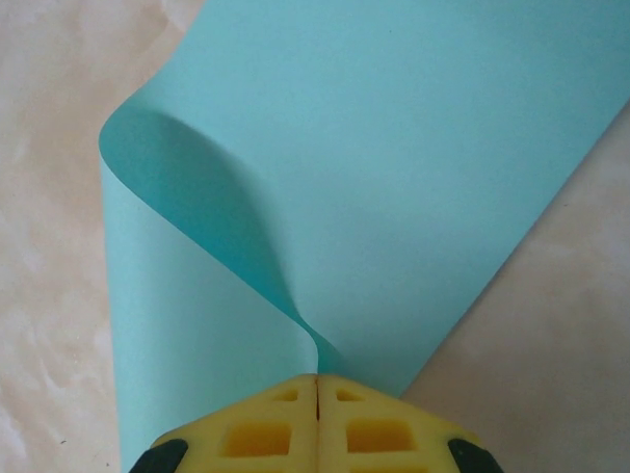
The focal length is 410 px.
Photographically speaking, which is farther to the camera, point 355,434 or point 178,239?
point 178,239

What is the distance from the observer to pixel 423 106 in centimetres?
9.0

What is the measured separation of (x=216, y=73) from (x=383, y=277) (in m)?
0.07

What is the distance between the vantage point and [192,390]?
9.8 centimetres

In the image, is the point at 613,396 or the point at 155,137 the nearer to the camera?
the point at 613,396

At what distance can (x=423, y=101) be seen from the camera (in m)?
0.09

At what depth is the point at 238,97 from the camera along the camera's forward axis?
0.10 metres

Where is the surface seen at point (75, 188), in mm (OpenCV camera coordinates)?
(-70, -14, 118)

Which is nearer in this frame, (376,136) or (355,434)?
(355,434)

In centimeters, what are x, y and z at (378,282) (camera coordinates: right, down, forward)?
(1.4, 1.0, 9.1)

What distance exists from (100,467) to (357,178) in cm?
10.6

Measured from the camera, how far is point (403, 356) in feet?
0.29

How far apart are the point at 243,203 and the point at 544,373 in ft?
0.25

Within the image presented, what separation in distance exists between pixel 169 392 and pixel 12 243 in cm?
7.3

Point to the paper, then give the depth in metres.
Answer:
(396, 176), 0.090 metres

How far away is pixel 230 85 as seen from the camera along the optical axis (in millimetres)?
103

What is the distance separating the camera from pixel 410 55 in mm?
91

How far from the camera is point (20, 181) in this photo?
0.12 metres
